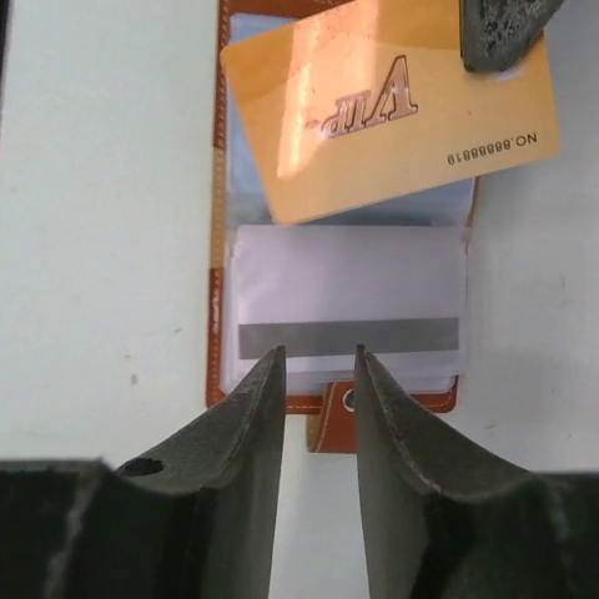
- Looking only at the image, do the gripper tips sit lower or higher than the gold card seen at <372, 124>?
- lower
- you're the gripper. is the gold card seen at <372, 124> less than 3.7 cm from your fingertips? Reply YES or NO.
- NO
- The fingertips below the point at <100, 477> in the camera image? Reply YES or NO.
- NO
